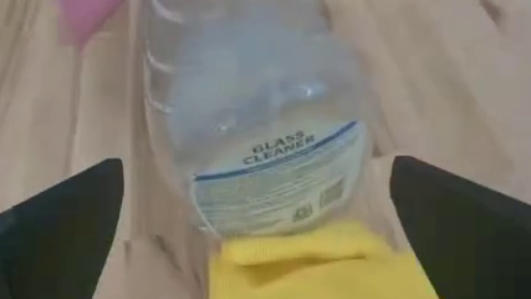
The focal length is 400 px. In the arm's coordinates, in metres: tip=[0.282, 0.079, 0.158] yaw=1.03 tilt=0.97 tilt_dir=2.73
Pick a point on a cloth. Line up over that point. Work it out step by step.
Cloth: pixel (317, 282)
Where the gripper would land: (287, 279)
Offset right in the image: about 0.017 m
Offset up in the image: about -0.003 m
Image right, in the arm's axes = (cos(yaw), sin(yaw)) = (cos(1.03), sin(1.03)) = (0.515, 0.857)
Image up, in the arm's axes = (-sin(yaw), cos(yaw)) = (-0.857, 0.515)
Move = offset right * image right + offset up * image up = 0.017 * (0.515, 0.857) + (-0.003) * (-0.857, 0.515) = (0.011, 0.013) m
Goal = tip + move = (0.282, 0.079) + (0.011, 0.013) = (0.293, 0.092) m
Length of the move = sqrt(0.011^2 + 0.013^2) = 0.017 m
Lined up to begin with (within 0.02 m)? 0.017 < 0.02, so yes
